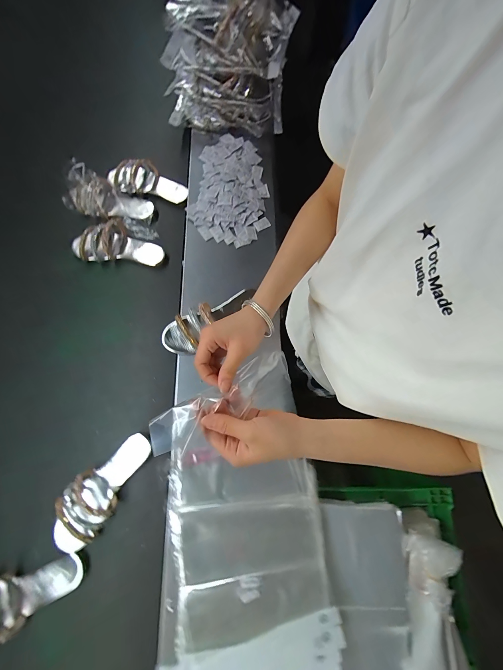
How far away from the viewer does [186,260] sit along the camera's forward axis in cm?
67.5

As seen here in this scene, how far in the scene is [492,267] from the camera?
0.566ft

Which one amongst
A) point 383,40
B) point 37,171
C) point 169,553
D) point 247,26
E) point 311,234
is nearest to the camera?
point 383,40

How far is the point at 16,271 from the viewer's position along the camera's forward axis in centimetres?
62.7

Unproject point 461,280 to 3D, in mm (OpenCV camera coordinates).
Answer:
(149, -39, 189)

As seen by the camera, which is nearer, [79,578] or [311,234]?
[311,234]

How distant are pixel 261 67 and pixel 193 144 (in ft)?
0.883

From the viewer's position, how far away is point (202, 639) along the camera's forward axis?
0.458 m

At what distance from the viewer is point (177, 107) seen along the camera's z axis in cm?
80.4

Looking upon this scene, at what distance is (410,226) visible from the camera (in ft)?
0.717

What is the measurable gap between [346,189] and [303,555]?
594 millimetres

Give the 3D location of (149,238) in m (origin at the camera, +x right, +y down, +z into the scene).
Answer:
(-0.279, -0.263, 0.724)

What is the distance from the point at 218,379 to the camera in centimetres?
32.8

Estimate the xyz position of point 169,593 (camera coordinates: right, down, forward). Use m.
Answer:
(-0.147, 0.467, 0.480)

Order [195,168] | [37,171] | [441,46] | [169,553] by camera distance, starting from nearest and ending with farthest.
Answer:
[441,46] < [169,553] < [195,168] < [37,171]

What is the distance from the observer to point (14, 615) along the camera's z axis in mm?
494

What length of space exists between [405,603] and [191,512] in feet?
1.460

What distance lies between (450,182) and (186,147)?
0.867 metres

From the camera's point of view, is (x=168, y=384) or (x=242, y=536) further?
(x=168, y=384)

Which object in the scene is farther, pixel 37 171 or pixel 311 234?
pixel 37 171

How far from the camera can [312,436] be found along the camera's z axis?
11.53 inches

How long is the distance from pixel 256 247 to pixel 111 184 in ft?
1.449

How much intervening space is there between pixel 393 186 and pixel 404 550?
67.3 centimetres
